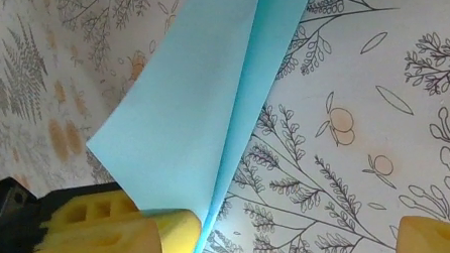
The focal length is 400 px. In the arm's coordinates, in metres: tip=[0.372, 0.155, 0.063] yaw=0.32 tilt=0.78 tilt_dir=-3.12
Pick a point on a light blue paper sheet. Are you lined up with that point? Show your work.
Light blue paper sheet: pixel (172, 143)
Going straight down, the gripper lands at: (384, 168)
Error right in the image: about -0.065 m
Error up in the image: about 0.004 m
Image right, in the arm's axes = (cos(yaw), sin(yaw)) = (cos(0.32), sin(0.32)) = (0.949, 0.315)
Image up, in the arm's axes = (-sin(yaw), cos(yaw)) = (-0.315, 0.949)
Move = error right * image right + error up * image up = -0.065 * (0.949, 0.315) + 0.004 * (-0.315, 0.949) = (-0.063, -0.017) m
Target = tip + move = (0.372, 0.155) + (-0.063, -0.017) = (0.309, 0.138) m
Length of the move = sqrt((-0.063)^2 + (-0.017)^2) = 0.065 m
Lined up (within 0.02 m)? 0.065 >= 0.02, so no
